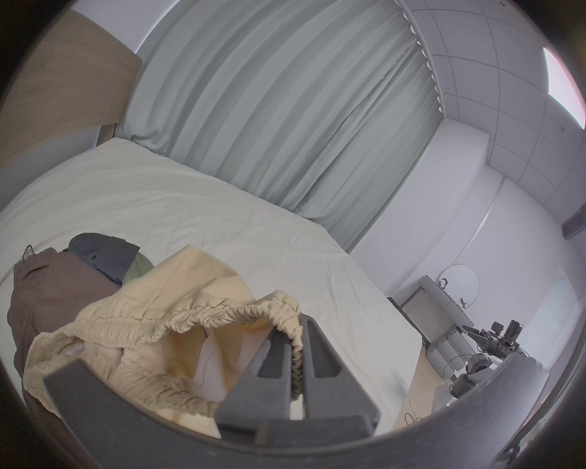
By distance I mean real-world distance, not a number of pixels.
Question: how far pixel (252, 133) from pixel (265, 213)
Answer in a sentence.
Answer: Taking depth into account, pixel (252, 133) and pixel (265, 213) are 57 centimeters apart.

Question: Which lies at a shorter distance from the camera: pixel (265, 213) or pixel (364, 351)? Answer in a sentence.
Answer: When pixel (265, 213) and pixel (364, 351) are compared by distance to the camera, the closer is pixel (364, 351).

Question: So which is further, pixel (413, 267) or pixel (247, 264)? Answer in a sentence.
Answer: Comparing pixel (413, 267) with pixel (247, 264), the object at greater depth is pixel (413, 267).

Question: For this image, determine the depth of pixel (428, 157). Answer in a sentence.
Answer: Looking through the camera, pixel (428, 157) is about 170 centimeters away.

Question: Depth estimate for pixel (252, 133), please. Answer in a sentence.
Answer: Along the camera's viewing axis, pixel (252, 133) is 95 centimeters out.

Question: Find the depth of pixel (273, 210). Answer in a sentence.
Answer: Seen from the camera, pixel (273, 210) lies at a depth of 118 centimeters.

